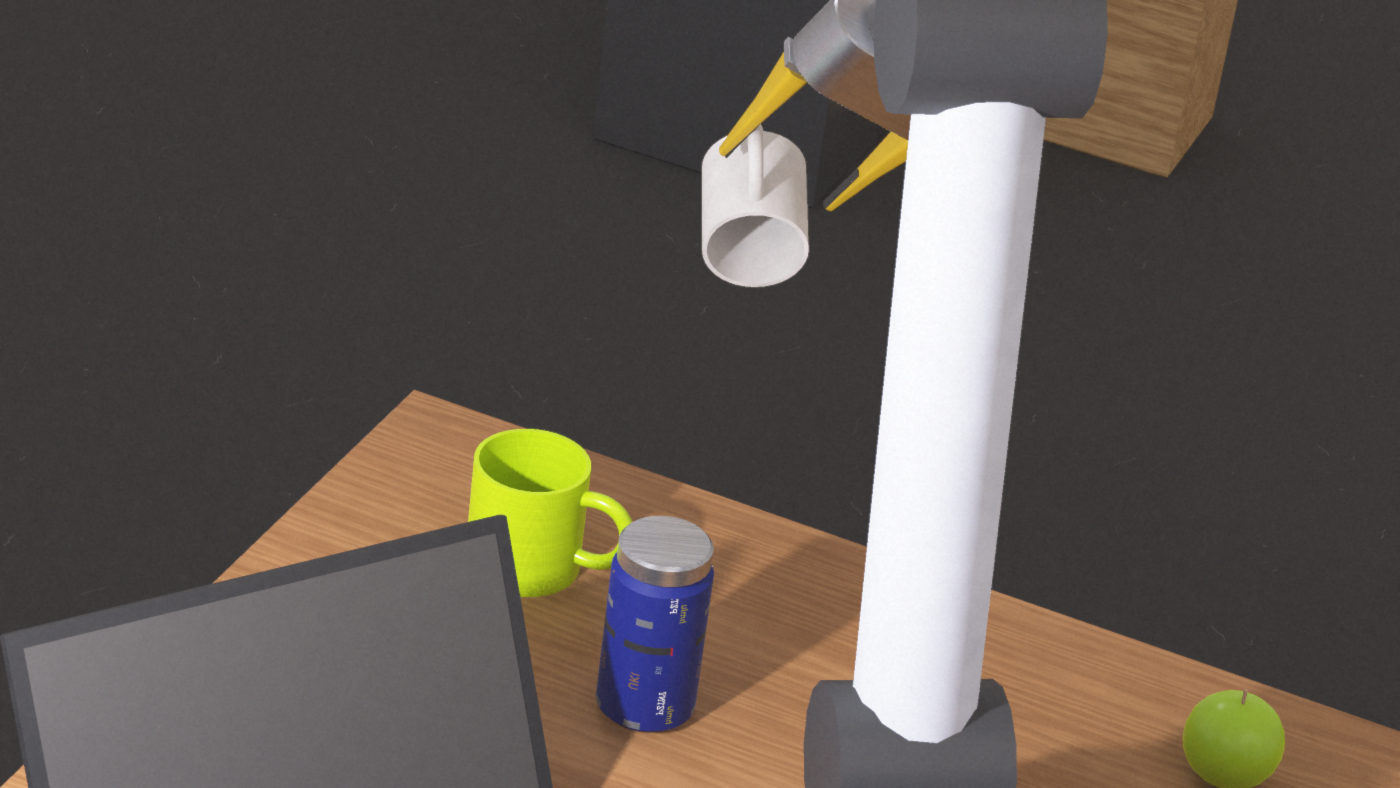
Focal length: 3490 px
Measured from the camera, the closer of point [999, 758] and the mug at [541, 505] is point [999, 758].
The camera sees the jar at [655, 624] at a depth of 2.07 m.
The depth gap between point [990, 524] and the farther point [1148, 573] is 1.73 m.
